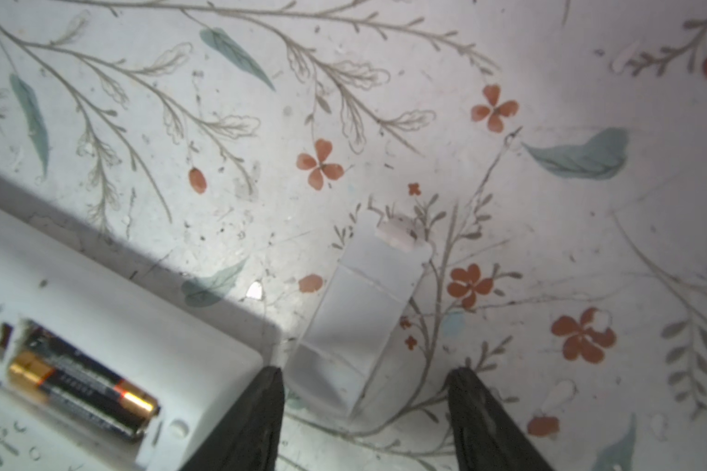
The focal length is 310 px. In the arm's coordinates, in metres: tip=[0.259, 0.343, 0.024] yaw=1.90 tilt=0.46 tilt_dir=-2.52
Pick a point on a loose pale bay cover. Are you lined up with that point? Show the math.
Loose pale bay cover: pixel (365, 305)
Spot straight below the gripper: (365, 374)
Error right in the picture ~ 0.000 m
Error up in the picture ~ 0.022 m
Picture right, in the arm's axes = (cos(yaw), sin(yaw)) = (cos(1.90), sin(1.90)) = (-0.323, 0.946)
Picture up, in the arm's axes = (-sin(yaw), cos(yaw)) = (-0.946, -0.323)
Move = error right * picture right + error up * picture up = 0.000 * (-0.323, 0.946) + 0.022 * (-0.946, -0.323) = (-0.021, -0.007) m
Goal = tip + move = (0.259, 0.343) + (-0.021, -0.007) = (0.238, 0.336) m
Length of the move = sqrt((-0.021)**2 + (-0.007)**2) = 0.022 m
Lined up (within 0.02 m)? 0.022 >= 0.02, so no
